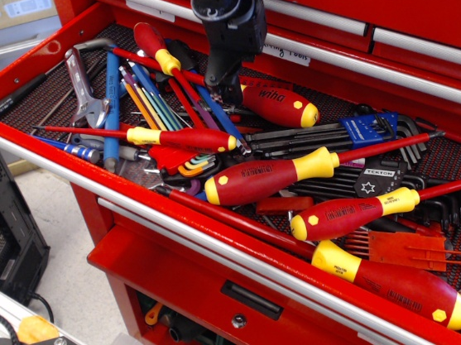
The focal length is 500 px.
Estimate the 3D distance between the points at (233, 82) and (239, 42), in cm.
3.6
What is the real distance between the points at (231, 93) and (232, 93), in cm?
0.1
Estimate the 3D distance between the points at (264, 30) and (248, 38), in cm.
2.0
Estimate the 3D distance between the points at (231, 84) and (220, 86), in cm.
1.0
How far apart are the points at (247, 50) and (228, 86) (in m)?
0.035
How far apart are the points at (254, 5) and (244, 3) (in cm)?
0.8
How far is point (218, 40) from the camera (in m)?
0.422
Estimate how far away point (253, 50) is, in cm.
42.4
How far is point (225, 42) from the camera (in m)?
0.422
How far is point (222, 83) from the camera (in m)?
0.432
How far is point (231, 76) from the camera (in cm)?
43.6
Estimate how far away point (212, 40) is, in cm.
42.3
